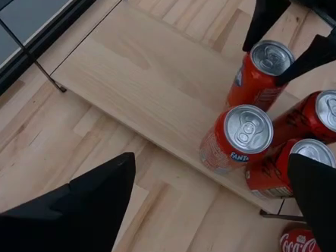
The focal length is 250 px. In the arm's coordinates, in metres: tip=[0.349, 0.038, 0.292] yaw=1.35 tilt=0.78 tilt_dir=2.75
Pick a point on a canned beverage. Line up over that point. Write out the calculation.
Canned beverage: at (269, 58)
Where the gripper would land: (168, 212)
Gap right in the image: about 0.104 m
Gap up in the image: about 0.163 m
Image right, in the arm's axes = (cos(yaw), sin(yaw)) = (cos(1.35), sin(1.35)) = (0.219, 0.976)
Image up, in the arm's axes = (-sin(yaw), cos(yaw)) = (-0.976, 0.219)
Move = gap right * image right + gap up * image up = 0.104 * (0.219, 0.976) + 0.163 * (-0.976, 0.219) = (-0.136, 0.137) m
Target = tip + move = (0.349, 0.038) + (-0.136, 0.137) = (0.213, 0.175) m
Distance to move = sqrt((-0.136)^2 + 0.137^2) = 0.193 m
Lined up to begin with (within 0.02 m)? 0.193 >= 0.02, so no
